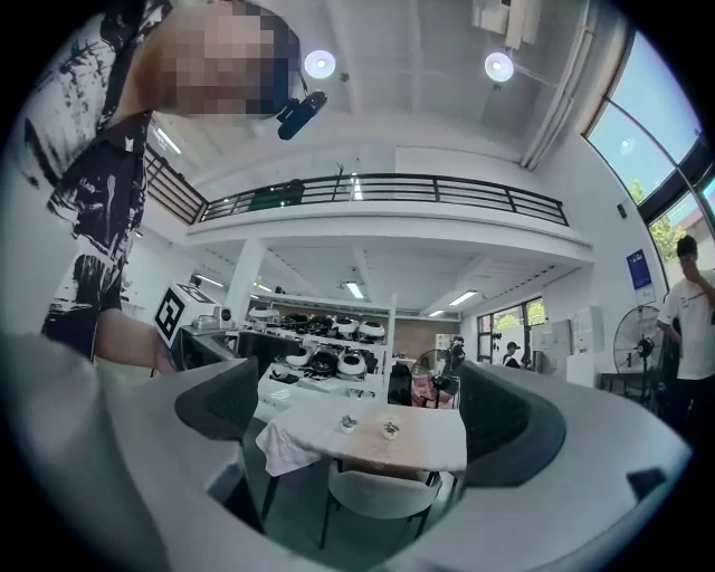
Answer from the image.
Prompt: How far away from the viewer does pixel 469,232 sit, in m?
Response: 1.802 meters.

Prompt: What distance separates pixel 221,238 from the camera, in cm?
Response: 252.5 centimeters.

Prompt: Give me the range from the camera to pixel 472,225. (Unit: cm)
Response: 182.2 centimeters.

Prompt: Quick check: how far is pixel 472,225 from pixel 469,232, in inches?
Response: 5.1 inches.

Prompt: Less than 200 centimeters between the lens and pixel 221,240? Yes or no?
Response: No.

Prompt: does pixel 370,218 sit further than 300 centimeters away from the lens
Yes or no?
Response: No.

